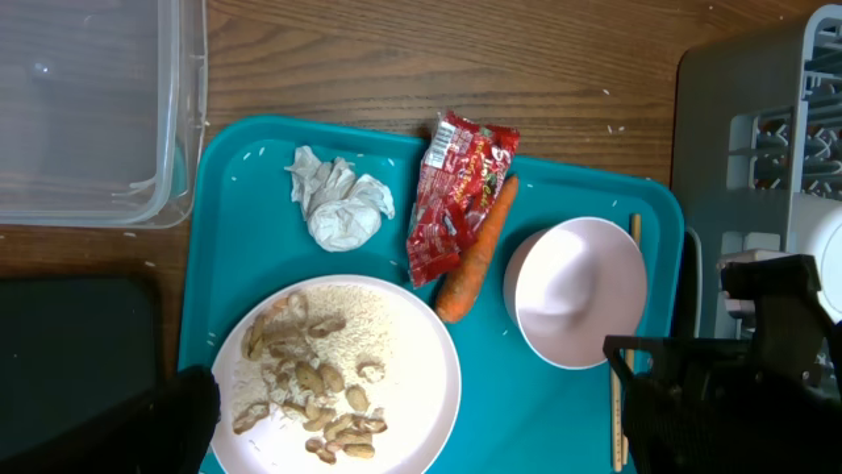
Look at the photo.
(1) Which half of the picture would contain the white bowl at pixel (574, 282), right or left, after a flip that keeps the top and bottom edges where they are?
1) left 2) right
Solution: 1)
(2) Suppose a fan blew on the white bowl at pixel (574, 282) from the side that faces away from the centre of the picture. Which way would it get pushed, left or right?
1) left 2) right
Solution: 1)
